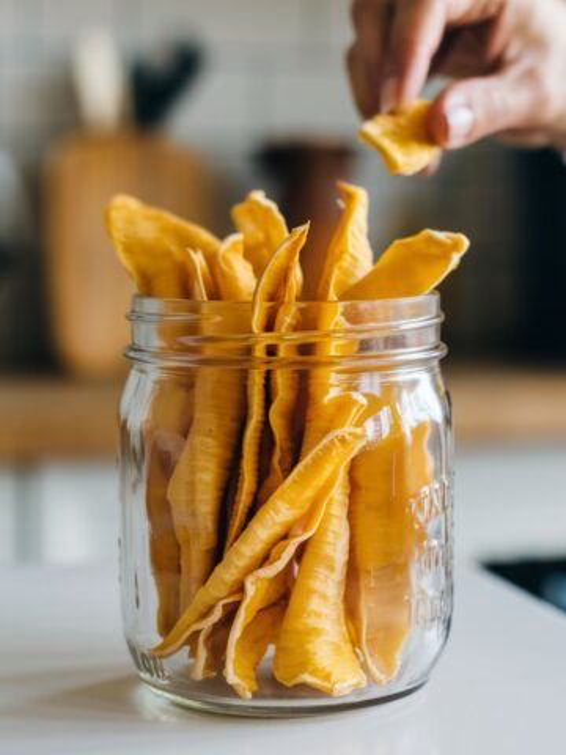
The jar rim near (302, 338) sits 50.6 cm from the camera.
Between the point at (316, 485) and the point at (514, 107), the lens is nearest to the point at (316, 485).
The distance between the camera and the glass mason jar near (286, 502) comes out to 50.0 cm.
